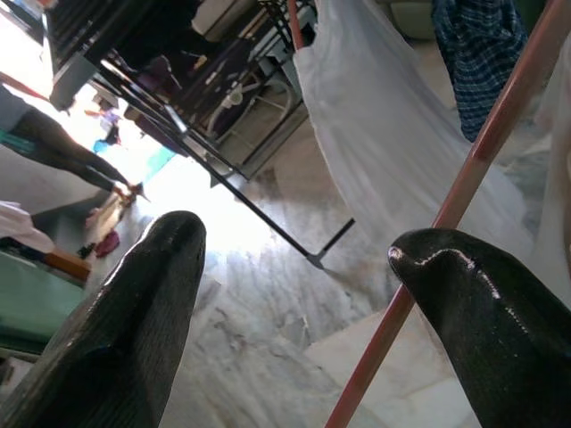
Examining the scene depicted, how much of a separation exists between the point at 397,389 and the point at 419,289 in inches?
33.80

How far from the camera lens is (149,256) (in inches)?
2.87

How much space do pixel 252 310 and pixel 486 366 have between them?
119.5cm

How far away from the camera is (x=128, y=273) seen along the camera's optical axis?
0.221ft

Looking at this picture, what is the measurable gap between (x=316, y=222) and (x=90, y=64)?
0.94 m

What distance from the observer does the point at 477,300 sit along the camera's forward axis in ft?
0.23

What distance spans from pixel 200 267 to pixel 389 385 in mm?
874

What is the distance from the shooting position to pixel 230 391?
1.09 meters

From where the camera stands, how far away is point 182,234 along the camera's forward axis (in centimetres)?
8.5

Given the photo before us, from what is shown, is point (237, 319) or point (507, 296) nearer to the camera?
point (507, 296)

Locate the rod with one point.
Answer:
[482,152]

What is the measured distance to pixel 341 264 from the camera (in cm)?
109.6

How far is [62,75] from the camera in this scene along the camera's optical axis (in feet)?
1.25

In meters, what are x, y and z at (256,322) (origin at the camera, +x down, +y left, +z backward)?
(0.351, 0.102, -1.175)

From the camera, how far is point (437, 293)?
0.275 ft

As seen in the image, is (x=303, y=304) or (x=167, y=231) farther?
(x=303, y=304)

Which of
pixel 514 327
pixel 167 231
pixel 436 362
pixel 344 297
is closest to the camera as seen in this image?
pixel 514 327

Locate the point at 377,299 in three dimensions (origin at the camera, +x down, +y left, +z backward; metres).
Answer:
(0.228, -0.240, -0.970)
